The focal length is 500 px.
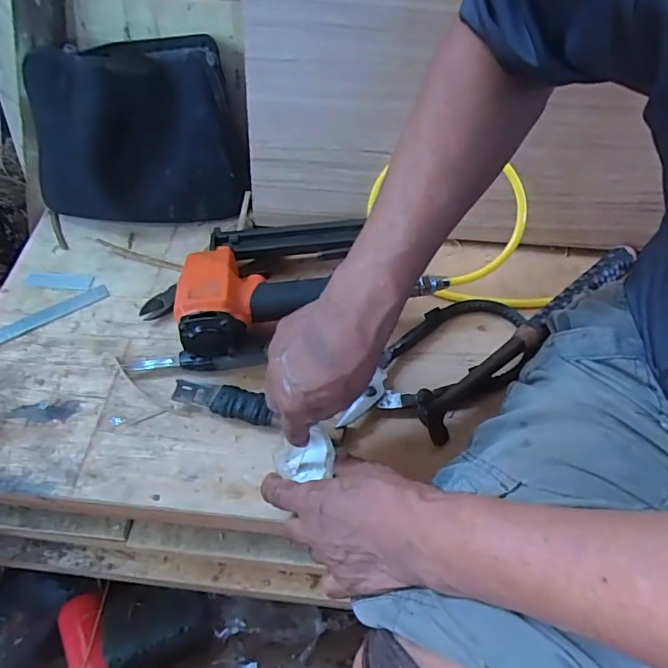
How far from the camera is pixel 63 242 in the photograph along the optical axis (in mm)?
590

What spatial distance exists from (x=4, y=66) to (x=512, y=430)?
70.2 centimetres

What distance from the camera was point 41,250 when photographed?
23.00 inches

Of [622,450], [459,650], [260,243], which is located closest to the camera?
[459,650]

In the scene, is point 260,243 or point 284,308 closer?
point 284,308

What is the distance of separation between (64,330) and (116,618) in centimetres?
36.7

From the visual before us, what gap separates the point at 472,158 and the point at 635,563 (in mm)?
237

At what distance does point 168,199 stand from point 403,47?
29.4cm

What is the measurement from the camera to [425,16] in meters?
0.47

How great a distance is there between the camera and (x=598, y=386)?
0.34 meters

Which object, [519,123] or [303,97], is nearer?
[519,123]

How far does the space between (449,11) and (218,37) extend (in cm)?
25.5

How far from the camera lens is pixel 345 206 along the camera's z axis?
0.57 metres

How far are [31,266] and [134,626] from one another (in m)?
0.45

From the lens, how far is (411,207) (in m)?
0.32

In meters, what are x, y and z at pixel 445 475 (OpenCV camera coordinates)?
(0.085, 0.107, 0.379)

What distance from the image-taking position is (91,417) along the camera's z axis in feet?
1.54

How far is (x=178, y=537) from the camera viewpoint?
0.47 metres

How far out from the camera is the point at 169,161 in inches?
21.80

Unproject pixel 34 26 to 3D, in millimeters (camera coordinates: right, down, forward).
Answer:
(-330, -338, 550)

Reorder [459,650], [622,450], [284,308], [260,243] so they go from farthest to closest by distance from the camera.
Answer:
[260,243]
[284,308]
[622,450]
[459,650]

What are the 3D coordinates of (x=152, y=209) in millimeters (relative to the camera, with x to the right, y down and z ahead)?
(-206, -141, 568)

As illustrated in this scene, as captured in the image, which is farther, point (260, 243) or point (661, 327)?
point (260, 243)
